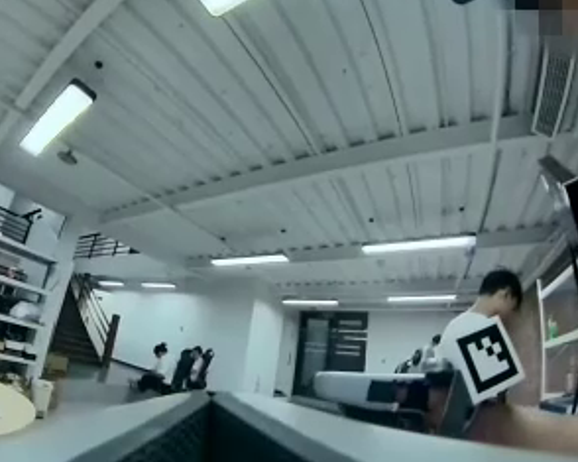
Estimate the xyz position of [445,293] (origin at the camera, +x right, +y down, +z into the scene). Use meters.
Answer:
(2.909, 1.111, 5.374)

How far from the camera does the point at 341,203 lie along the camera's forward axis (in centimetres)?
340.2

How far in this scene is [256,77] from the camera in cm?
193.9

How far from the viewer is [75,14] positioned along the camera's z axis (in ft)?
4.343

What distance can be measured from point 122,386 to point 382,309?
216.62 inches

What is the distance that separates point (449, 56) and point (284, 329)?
5.967 metres

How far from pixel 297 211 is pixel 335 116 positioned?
1.530 metres

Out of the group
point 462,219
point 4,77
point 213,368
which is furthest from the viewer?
point 213,368

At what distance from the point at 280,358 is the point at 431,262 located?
3730 mm

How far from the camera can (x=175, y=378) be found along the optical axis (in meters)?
4.062

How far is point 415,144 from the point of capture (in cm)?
232.1

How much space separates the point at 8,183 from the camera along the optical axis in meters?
2.736

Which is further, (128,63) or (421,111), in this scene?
(421,111)

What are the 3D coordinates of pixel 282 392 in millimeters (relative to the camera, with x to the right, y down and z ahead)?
(-31, 3589, 6188)

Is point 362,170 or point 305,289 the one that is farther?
point 305,289

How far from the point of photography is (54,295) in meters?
2.971

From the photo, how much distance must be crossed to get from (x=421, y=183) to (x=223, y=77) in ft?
6.924

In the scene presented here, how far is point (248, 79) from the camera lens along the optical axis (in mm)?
1950

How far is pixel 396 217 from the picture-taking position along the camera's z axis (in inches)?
141.25

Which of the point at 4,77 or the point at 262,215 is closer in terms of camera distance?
the point at 4,77

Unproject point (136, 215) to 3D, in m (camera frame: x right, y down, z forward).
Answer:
(-1.989, -0.228, 3.567)

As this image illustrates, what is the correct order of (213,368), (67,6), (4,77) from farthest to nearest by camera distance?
1. (213,368)
2. (4,77)
3. (67,6)

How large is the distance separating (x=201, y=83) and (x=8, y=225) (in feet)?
28.364
